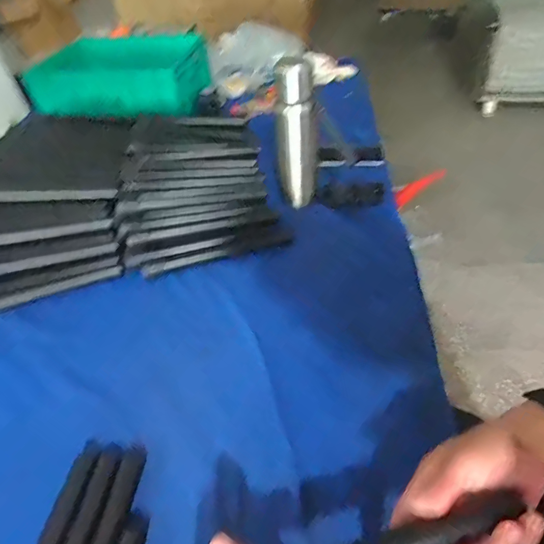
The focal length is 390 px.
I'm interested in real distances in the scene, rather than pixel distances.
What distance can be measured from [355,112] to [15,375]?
3.812 feet

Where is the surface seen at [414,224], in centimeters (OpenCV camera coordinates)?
(68.5, -22.6, 187.5)

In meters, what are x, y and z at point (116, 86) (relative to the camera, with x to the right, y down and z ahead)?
(-0.396, -0.472, 1.011)

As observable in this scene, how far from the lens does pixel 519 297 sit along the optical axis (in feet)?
4.783

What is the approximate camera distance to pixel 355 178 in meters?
0.770

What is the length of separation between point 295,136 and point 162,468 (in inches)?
21.31

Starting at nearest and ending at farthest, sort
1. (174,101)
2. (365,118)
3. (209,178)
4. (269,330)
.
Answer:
(269,330)
(209,178)
(174,101)
(365,118)

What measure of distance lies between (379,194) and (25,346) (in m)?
0.639

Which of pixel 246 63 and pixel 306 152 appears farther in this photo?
pixel 246 63

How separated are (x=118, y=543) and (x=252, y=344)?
252 mm

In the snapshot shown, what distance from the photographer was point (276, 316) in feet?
1.850

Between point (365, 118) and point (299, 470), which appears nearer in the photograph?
point (299, 470)

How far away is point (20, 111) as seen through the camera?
4.506 ft

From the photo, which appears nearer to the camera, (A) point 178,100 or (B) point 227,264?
(B) point 227,264

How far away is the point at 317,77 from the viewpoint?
124.5 centimetres

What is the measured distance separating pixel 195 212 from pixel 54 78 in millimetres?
726

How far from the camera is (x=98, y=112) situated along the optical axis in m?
1.047

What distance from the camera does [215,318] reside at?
568mm

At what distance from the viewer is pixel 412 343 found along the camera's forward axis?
53.2 cm

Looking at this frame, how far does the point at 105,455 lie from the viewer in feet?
1.386

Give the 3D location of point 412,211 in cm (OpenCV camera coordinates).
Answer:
(65.8, -28.6, 183.6)

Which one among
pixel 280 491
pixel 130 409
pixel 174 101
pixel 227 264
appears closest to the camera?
pixel 280 491

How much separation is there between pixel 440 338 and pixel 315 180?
966 mm
